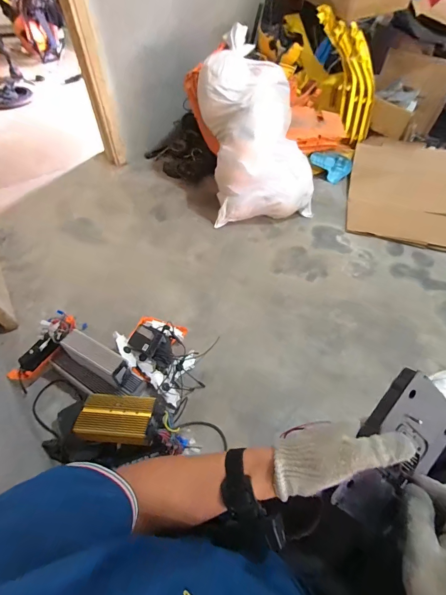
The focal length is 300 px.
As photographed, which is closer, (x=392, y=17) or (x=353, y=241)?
(x=353, y=241)

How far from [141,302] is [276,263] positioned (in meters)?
0.660

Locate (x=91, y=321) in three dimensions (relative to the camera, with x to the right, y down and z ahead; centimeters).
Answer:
(-56.8, 10.5, 129.3)

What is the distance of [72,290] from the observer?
128.9 cm

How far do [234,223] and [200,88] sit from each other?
2.087 ft

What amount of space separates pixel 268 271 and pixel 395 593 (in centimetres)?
117.2

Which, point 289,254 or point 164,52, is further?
point 164,52

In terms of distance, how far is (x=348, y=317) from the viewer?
1.323 meters

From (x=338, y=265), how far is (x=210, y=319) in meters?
0.683

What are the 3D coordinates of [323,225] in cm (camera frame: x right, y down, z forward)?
(55.6, -39.8, 165.3)

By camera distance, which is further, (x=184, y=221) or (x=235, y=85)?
(x=184, y=221)

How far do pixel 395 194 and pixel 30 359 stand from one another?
6.733 feet

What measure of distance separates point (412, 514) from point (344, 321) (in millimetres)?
1054

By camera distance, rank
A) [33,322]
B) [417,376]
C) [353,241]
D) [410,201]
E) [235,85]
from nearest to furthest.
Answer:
[417,376], [33,322], [235,85], [353,241], [410,201]

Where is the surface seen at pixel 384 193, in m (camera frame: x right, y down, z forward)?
(0.988, -0.636, 1.838)

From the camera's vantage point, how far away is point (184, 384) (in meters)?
1.054

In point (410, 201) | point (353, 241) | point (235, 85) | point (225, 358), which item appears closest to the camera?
point (225, 358)

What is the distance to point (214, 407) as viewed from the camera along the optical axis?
3.393 feet

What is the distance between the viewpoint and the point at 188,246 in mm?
1483

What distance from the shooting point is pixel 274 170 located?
1.408m

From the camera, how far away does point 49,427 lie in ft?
3.317

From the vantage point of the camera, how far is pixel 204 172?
1.879 meters

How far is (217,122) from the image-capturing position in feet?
4.740
